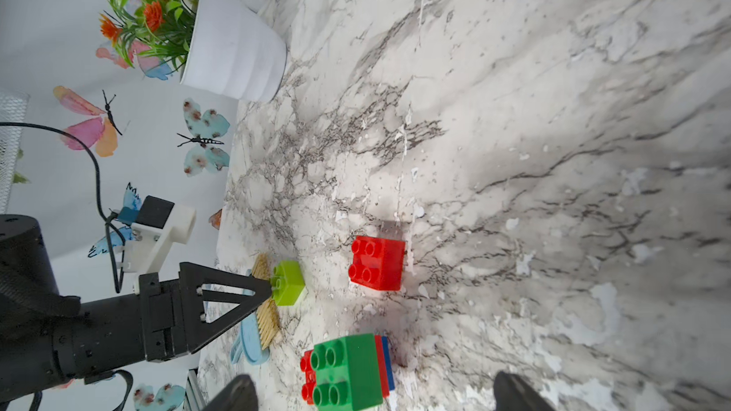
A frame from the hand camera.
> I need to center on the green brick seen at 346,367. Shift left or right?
The green brick seen at 346,367 is positioned to the gripper's left.
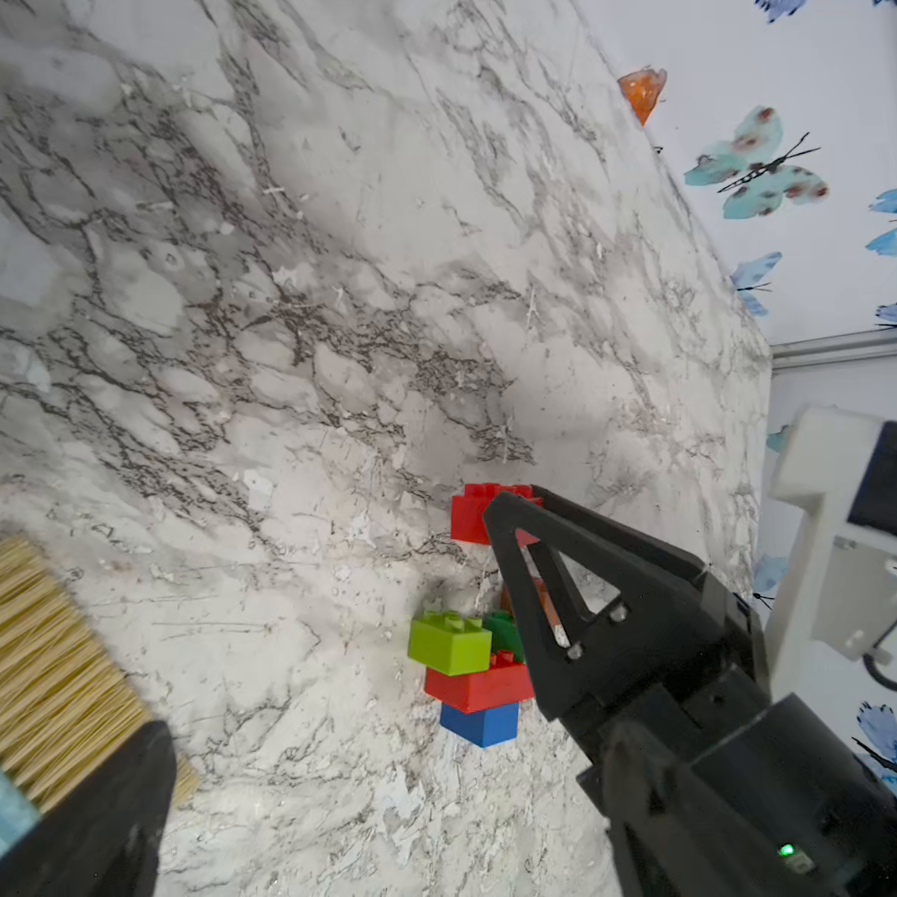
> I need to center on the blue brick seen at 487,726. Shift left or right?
The blue brick seen at 487,726 is positioned to the gripper's right.
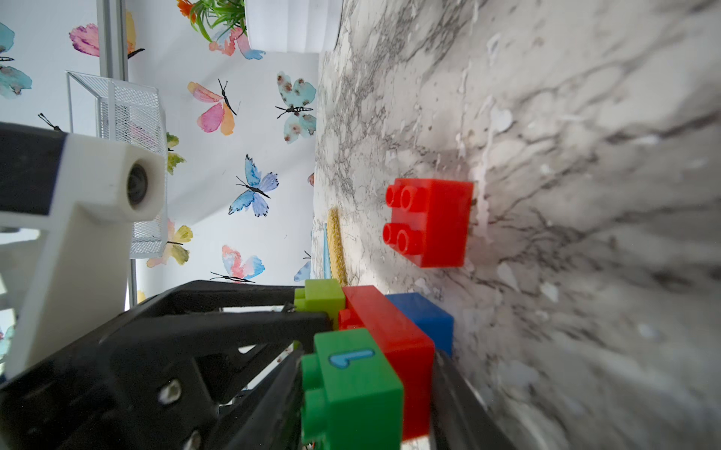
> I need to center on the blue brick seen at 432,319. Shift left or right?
The blue brick seen at 432,319 is positioned to the gripper's right.
